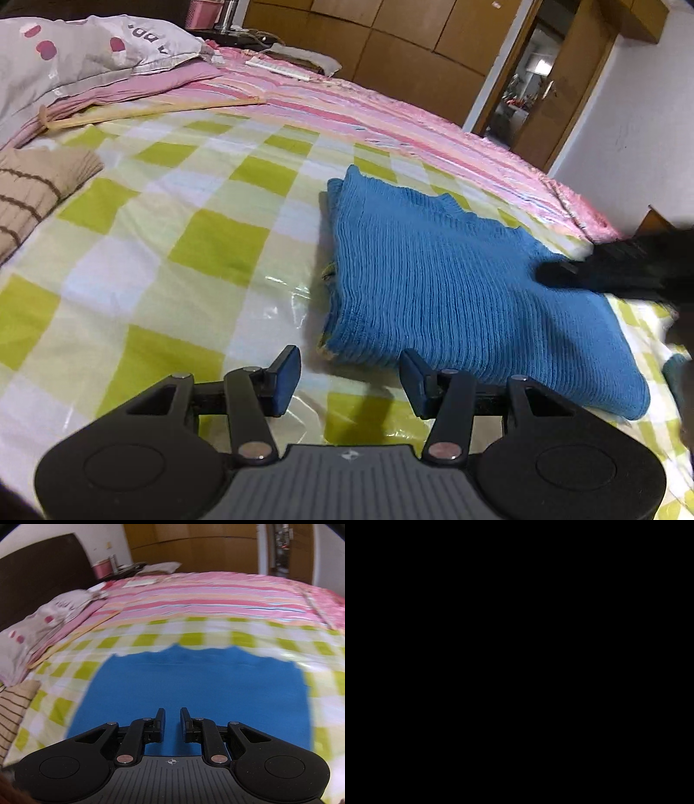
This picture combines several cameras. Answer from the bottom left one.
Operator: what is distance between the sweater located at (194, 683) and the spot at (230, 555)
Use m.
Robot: about 2.016 metres
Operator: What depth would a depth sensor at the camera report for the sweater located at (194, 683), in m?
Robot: about 0.229 metres
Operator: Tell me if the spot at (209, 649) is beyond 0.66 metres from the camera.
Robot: no
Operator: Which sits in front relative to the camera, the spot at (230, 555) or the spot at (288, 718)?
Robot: the spot at (288, 718)
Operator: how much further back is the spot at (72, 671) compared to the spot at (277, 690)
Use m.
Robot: about 0.151 metres
